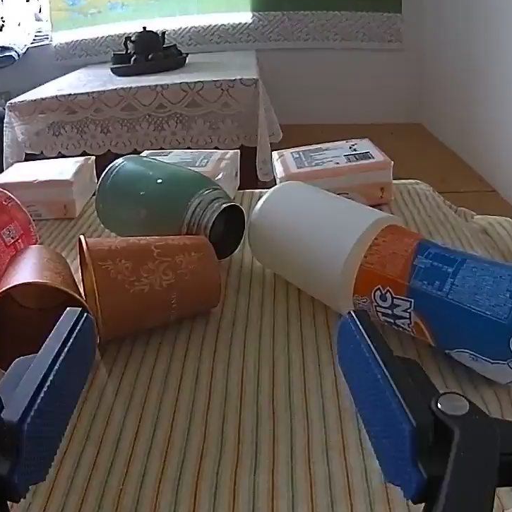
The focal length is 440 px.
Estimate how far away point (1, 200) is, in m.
0.312
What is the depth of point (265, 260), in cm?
31.4
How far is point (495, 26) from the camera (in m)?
1.001
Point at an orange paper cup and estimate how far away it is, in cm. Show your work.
Position in the image: (140, 283)
Opposite edges: (145, 237), (157, 326)
Size in pixels = √((157 - 145)² + (326 - 237)²) = 90 px
Actual size ≈ 5.7 cm
Distance = focal length × actual size / size in pixels = 440 × 5.7 / 90 = 27.9 cm
